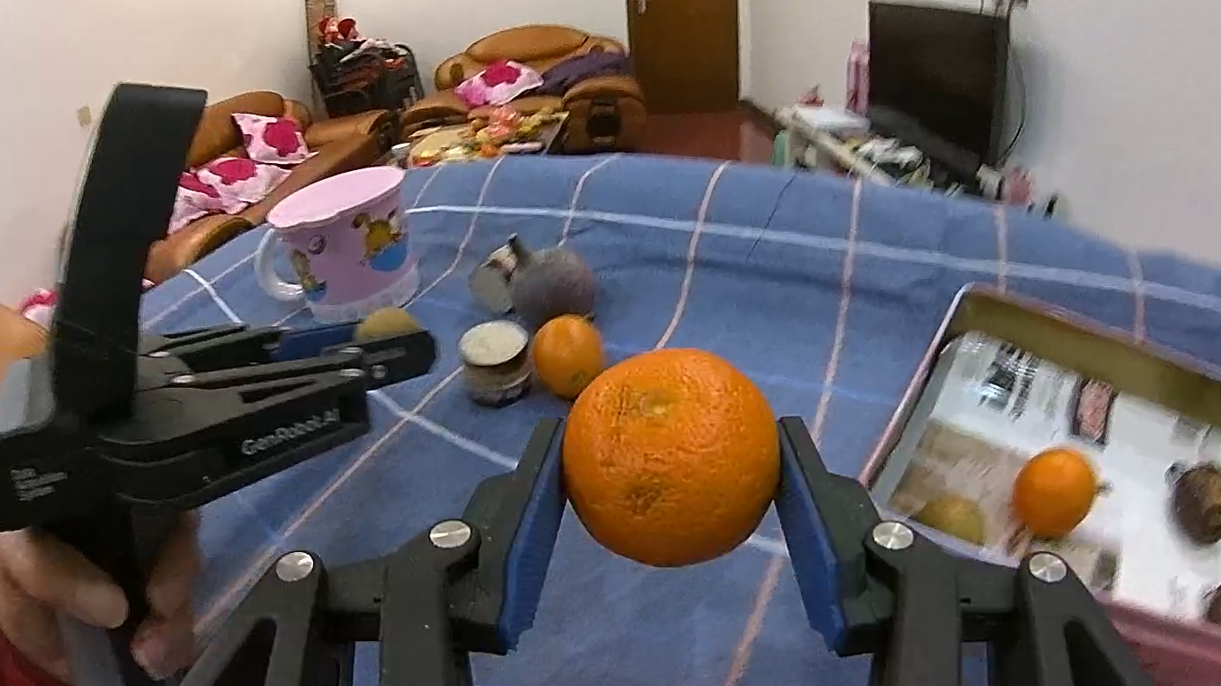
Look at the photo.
Input: If the arm must grab whichever item is horizontally nearer the left edge of the image, which does it take, the black TV or the orange located at (671, 437)?
Output: the orange
Input: Suppose a detector swapped the horizontal pixel positions of the orange located at (671, 437) and the black TV, with x growing rightward. Would the x-value it gives the orange located at (671, 437) be too small or too large?
Output: too large
